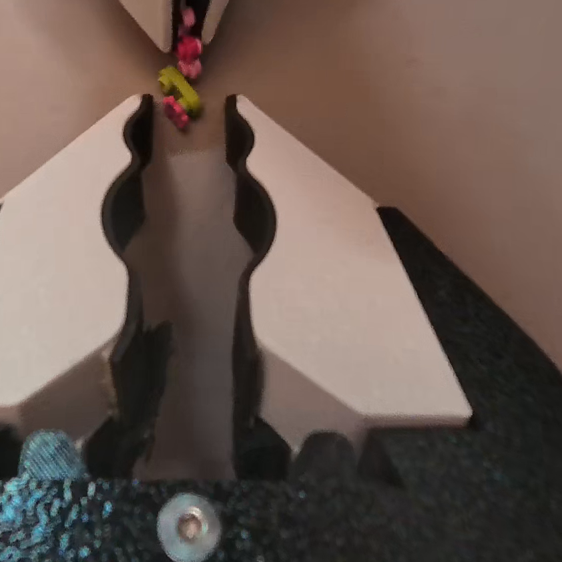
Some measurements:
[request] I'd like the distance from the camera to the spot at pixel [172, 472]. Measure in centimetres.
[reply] About 15.7 centimetres.
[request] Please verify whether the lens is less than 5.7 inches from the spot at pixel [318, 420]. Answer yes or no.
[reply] Yes.
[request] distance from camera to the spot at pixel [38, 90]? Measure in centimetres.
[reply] About 13.6 centimetres.
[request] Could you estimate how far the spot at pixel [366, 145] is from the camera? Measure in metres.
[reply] About 0.157 metres.
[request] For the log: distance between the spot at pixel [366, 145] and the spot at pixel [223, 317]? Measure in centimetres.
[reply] About 6.4 centimetres.
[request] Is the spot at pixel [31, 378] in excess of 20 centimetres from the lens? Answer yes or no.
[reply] No.
